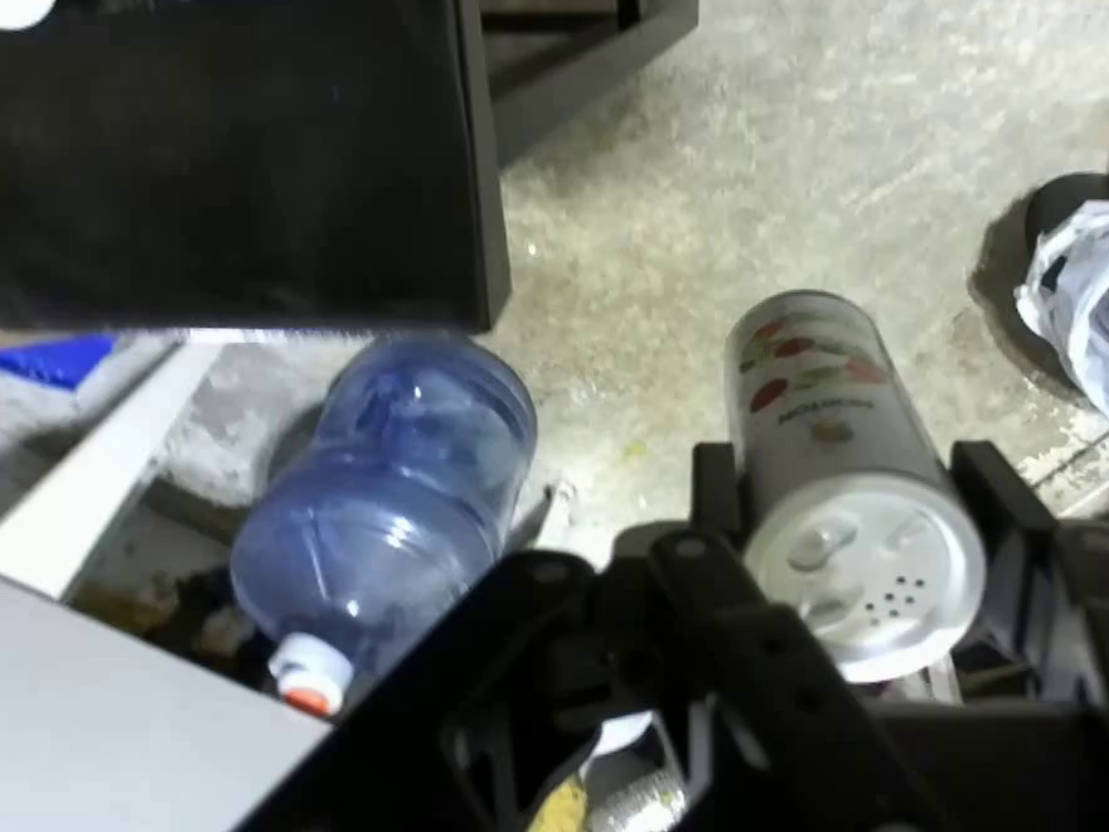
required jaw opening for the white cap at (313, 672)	7.8 cm.
